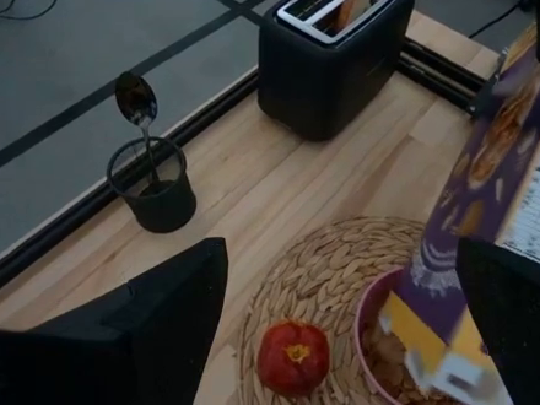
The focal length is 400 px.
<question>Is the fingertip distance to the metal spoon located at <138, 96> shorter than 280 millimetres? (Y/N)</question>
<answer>N</answer>
